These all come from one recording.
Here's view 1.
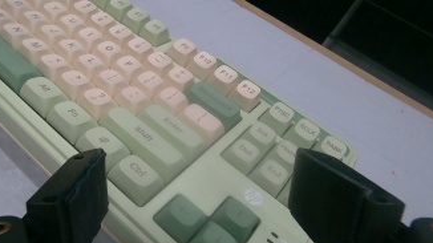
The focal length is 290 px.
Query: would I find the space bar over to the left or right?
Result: left
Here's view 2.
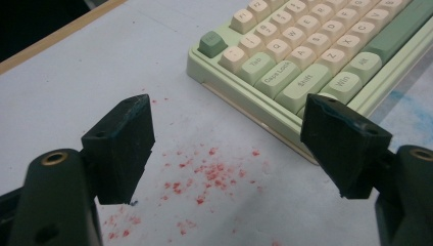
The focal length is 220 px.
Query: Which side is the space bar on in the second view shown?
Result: right
